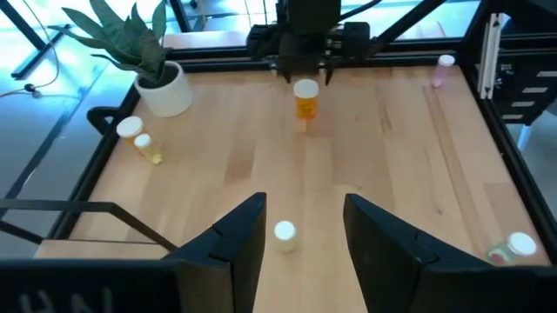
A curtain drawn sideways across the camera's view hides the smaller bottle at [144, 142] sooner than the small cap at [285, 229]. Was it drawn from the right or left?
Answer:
left
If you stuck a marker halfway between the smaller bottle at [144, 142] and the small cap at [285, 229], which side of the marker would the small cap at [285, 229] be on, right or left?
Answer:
right
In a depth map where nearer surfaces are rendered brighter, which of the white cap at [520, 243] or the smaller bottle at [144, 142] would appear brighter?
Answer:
the white cap
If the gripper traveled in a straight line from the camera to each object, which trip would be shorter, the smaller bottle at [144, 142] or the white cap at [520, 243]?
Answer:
the white cap
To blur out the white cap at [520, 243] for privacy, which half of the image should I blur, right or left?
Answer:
right
